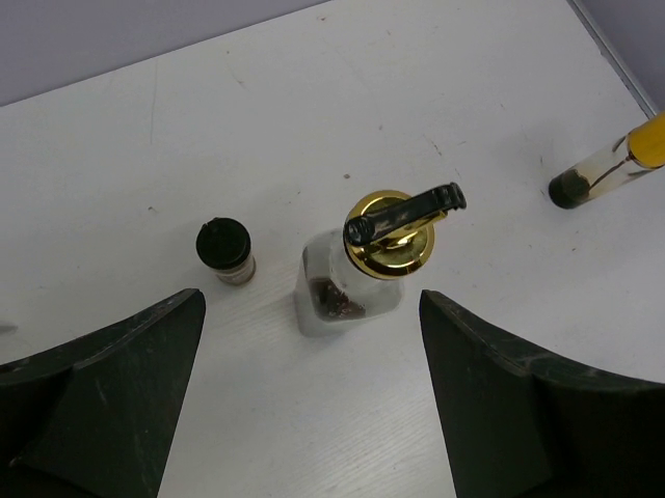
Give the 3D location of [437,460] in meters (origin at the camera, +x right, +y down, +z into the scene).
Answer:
(0.109, 0.199, 0.388)

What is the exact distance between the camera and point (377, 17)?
19.71 inches

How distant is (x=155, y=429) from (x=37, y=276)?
0.36 m

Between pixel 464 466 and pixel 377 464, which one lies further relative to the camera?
pixel 377 464

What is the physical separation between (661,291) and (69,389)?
0.57m

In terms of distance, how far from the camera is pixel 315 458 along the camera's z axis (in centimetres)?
37.8

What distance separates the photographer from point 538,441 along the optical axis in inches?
2.61

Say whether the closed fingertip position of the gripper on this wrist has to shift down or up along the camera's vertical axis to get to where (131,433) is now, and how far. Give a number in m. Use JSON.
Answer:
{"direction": "down", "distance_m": 0.027}

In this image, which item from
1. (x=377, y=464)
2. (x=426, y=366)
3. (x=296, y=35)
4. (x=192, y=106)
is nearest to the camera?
(x=377, y=464)

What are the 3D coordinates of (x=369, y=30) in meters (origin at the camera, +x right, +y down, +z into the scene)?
(0.055, -0.272, 0.495)

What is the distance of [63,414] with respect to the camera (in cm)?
7.2

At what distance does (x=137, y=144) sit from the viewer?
1.412 ft

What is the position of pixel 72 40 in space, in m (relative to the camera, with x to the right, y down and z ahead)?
(-0.249, -0.210, 0.399)

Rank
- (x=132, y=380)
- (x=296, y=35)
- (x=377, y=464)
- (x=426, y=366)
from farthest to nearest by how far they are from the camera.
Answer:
(x=296, y=35) → (x=426, y=366) → (x=377, y=464) → (x=132, y=380)

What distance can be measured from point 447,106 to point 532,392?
47.1 cm

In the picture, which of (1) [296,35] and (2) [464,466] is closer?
(2) [464,466]

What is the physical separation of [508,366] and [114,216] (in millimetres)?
418

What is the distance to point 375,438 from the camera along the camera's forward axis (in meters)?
0.39

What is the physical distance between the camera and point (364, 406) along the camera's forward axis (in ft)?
1.29

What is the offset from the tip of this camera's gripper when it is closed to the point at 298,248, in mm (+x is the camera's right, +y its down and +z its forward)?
(-21, -21, 273)

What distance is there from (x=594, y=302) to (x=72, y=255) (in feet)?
1.80

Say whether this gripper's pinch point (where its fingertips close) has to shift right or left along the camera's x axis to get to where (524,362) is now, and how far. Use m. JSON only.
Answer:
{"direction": "right", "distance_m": 0.045}

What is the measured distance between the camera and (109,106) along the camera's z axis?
43.7 cm

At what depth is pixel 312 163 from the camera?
0.45 metres

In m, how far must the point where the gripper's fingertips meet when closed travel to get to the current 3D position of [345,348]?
0.27

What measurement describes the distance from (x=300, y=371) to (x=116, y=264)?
8.25 inches

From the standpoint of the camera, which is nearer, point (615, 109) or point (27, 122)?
point (27, 122)
